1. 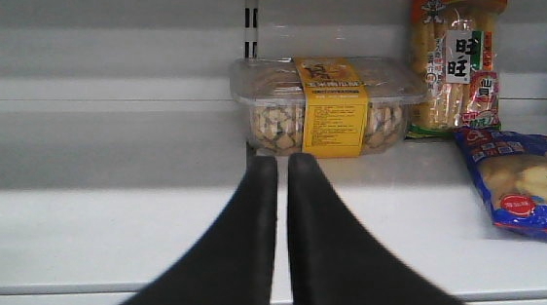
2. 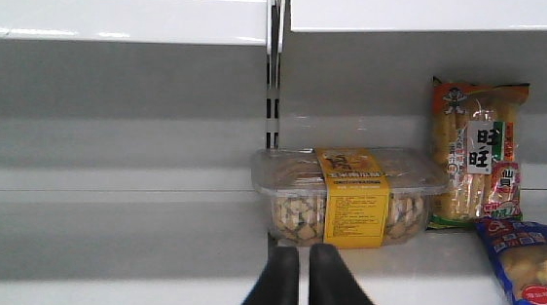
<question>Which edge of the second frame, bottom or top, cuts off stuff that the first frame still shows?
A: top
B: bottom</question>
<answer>B</answer>
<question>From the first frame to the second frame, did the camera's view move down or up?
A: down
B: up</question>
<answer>B</answer>
